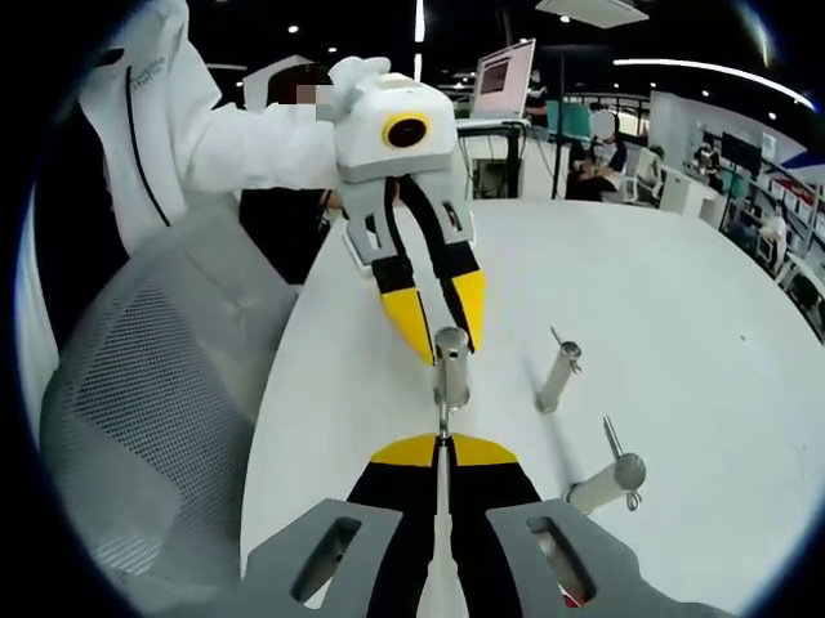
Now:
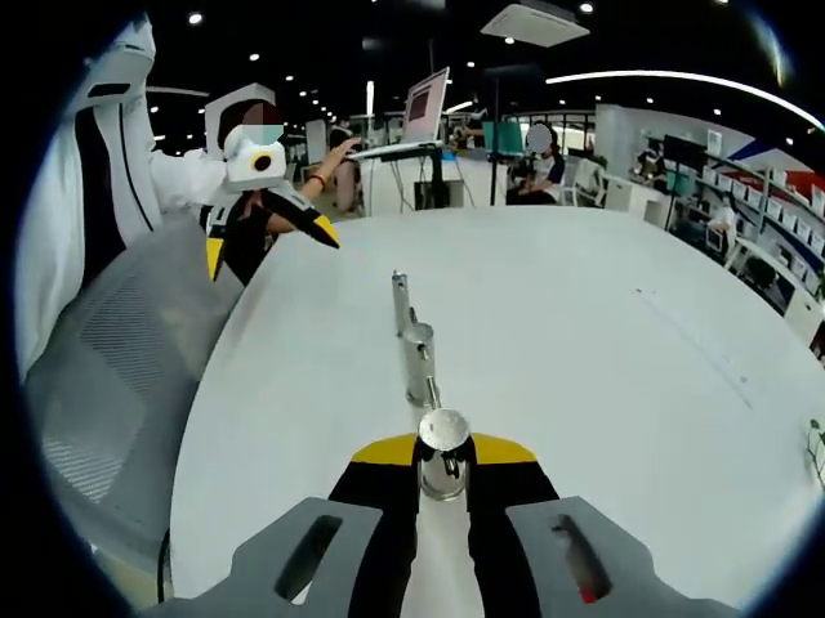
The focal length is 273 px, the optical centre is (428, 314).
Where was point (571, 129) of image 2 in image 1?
[624, 113]
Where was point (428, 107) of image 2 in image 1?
[508, 80]
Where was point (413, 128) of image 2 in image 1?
[484, 102]
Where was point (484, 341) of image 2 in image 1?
[632, 419]
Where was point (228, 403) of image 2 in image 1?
[301, 504]
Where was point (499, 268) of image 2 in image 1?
[623, 299]
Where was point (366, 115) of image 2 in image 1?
hidden
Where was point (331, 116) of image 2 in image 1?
hidden
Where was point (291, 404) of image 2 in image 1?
hidden
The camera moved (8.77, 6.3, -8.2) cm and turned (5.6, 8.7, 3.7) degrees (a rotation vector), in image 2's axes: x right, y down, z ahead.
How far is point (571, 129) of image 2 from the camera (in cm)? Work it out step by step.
Same point in image 1: (624, 113)
Lens distortion: too large to triangulate
Depth by eye ≈ 411.2 cm
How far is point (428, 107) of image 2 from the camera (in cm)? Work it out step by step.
Same point in image 1: (508, 80)
Lens distortion: too large to triangulate
Depth by eye ≈ 64.8 cm
